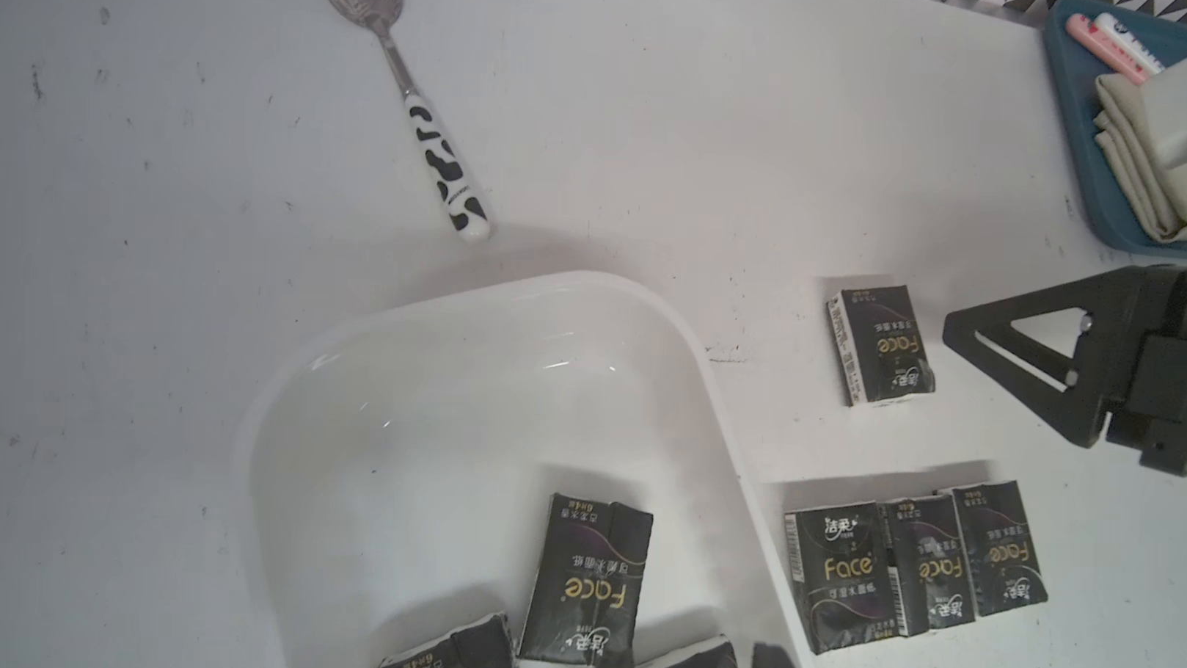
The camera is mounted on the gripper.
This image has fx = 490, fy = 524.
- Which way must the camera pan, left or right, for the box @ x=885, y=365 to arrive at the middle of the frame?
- right
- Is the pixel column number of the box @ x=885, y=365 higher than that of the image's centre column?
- yes
